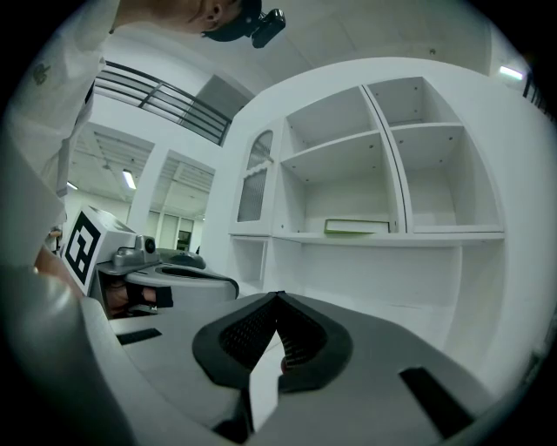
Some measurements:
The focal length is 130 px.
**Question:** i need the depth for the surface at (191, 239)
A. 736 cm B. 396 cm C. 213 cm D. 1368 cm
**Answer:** B

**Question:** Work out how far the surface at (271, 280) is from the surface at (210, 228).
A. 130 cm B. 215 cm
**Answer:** A

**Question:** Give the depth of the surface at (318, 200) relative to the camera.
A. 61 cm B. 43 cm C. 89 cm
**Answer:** A

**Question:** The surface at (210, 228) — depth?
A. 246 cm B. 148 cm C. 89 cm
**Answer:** B

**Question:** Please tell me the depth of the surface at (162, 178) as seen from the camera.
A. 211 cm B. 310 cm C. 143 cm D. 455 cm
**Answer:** A

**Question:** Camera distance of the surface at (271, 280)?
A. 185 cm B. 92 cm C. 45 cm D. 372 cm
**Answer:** C

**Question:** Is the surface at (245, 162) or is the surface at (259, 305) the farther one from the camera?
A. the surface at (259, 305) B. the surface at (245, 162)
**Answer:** B

